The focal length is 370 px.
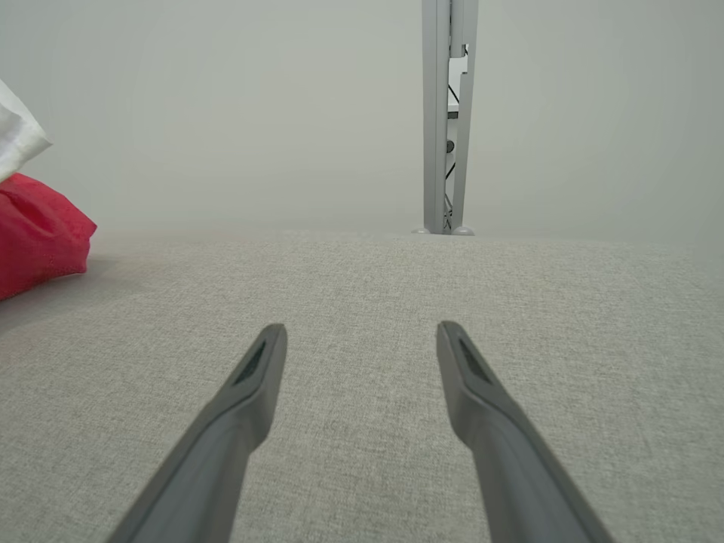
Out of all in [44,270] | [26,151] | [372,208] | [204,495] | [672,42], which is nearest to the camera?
[204,495]

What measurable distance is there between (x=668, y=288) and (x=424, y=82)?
1.397ft

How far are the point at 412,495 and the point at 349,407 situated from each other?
5.0cm

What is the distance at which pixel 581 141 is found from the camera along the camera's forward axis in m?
0.537

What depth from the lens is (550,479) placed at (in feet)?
0.195

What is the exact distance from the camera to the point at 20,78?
68.6 centimetres

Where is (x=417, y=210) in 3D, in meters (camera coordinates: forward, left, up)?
(0.643, -0.093, 0.104)

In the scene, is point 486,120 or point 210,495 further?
point 486,120

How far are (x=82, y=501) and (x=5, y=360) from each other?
14.8cm

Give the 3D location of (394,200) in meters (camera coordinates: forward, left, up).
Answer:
(0.643, -0.055, 0.119)

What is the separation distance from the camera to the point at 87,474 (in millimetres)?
155

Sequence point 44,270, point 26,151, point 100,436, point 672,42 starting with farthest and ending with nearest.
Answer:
point 672,42
point 44,270
point 26,151
point 100,436

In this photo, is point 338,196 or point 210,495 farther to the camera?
point 338,196

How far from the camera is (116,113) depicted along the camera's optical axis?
26.74 inches

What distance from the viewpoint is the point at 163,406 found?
0.184m

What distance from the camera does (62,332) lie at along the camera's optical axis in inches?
9.87

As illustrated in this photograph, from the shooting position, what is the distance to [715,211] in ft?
1.741

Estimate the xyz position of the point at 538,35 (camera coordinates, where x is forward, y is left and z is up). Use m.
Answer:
(0.492, -0.224, 0.301)

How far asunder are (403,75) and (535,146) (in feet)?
0.710

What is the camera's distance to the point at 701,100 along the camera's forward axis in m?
0.473

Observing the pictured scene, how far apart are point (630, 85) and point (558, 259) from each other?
1.174 feet

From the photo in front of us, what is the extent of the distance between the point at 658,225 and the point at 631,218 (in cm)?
4.1

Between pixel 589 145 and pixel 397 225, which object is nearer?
pixel 589 145
